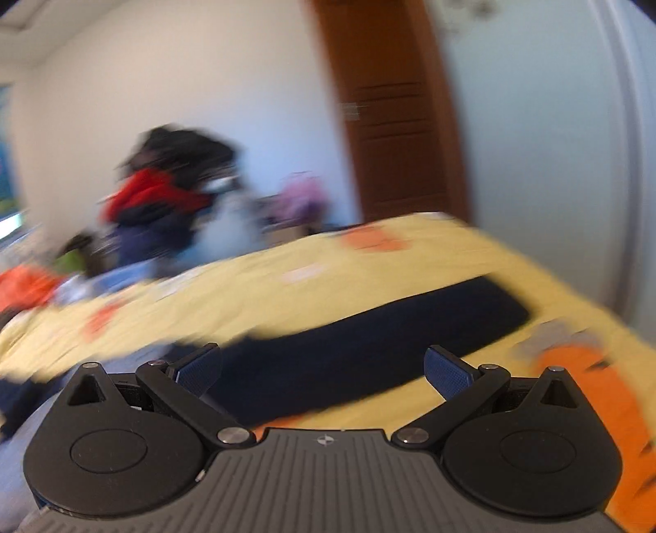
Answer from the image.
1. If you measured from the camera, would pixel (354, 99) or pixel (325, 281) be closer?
pixel (325, 281)
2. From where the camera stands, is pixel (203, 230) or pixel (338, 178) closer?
pixel (203, 230)
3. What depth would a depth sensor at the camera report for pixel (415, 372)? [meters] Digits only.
0.26
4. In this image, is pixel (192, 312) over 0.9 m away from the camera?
No.
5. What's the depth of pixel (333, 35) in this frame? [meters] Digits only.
1.72
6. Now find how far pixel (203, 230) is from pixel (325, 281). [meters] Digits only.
1.46
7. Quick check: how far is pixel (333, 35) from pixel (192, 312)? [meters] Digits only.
2.21
